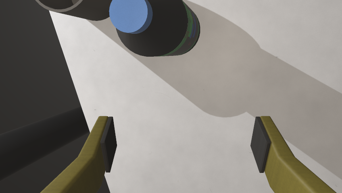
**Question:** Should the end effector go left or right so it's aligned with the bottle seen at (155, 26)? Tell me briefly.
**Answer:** The bottle seen at (155, 26)? left.

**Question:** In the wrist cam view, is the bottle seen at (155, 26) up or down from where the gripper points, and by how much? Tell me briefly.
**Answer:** Go 1 centimetre up.

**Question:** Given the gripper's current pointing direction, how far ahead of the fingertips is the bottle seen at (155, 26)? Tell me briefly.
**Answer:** It's 12 centimetres.

